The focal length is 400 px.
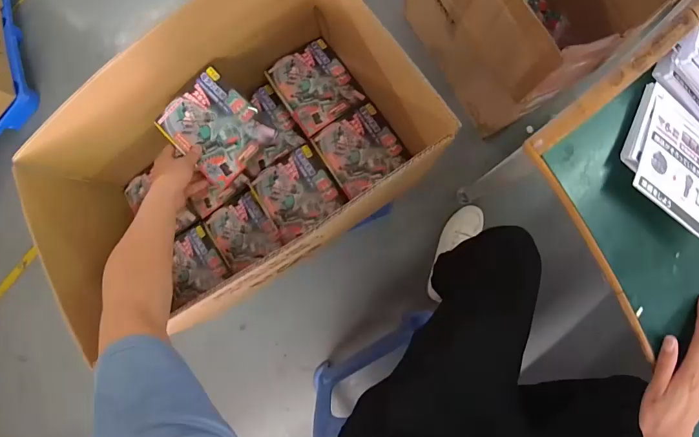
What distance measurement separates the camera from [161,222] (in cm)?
49.1

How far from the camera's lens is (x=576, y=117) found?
0.269 m

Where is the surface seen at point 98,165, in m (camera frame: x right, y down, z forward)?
(-0.454, -0.086, 0.612)

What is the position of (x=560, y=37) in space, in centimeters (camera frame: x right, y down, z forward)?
(58.1, -47.8, 89.5)

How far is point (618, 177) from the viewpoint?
30.7 centimetres

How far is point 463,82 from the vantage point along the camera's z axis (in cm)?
95.5

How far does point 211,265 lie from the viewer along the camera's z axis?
81.6 cm

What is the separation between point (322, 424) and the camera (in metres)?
0.778

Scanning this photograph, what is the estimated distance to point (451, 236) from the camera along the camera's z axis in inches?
41.77

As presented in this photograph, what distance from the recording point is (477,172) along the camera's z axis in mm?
1142

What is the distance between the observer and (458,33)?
2.632 feet
